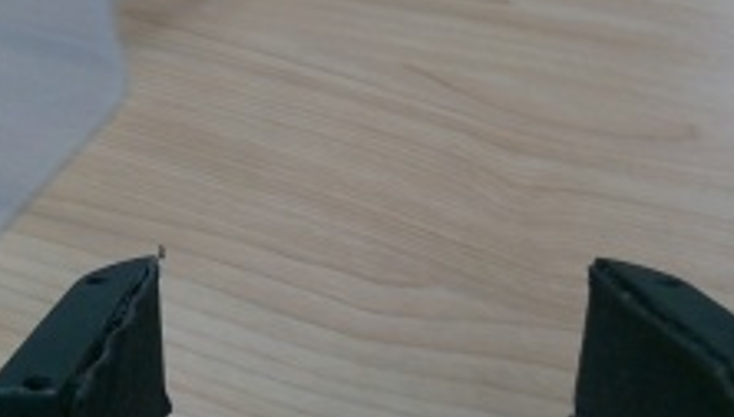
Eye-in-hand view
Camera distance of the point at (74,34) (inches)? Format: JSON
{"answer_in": 10.8}
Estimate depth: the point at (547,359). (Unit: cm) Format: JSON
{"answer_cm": 17.8}
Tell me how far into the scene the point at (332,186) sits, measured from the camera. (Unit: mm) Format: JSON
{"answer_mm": 219}
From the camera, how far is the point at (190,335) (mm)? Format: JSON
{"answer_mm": 178}
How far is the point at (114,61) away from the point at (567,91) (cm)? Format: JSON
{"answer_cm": 16.2}
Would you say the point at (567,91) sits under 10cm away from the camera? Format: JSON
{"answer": false}
